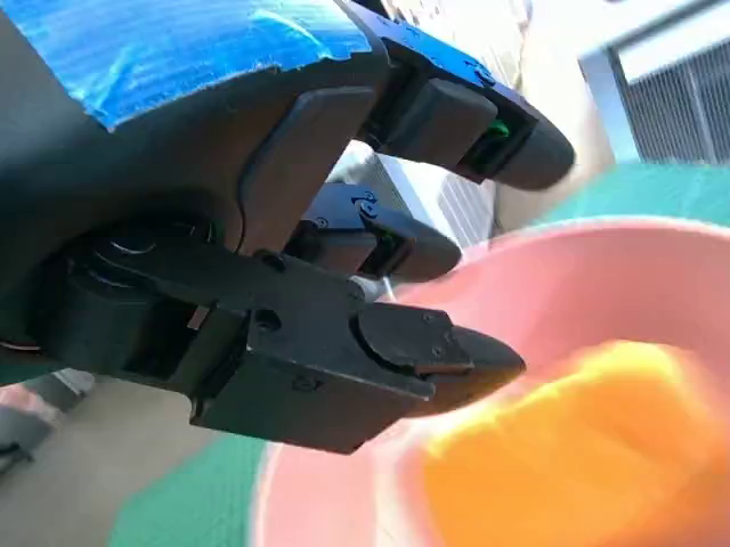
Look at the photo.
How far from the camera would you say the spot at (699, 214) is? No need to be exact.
32 centimeters
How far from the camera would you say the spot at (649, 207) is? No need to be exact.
35 centimeters
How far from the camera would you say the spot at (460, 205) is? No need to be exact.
161 centimeters
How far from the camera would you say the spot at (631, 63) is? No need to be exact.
80 centimeters
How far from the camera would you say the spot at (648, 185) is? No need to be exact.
38 centimeters
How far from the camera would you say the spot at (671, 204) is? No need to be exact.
34 centimeters
